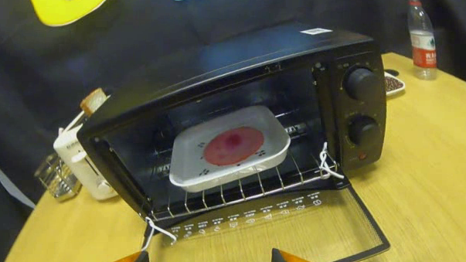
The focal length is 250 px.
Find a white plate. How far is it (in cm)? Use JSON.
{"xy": [195, 175], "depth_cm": 29.4}
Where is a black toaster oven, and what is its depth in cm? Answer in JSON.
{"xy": [294, 69], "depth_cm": 20.9}
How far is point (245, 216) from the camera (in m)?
0.291
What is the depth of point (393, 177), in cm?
26.7
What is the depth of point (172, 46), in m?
0.589
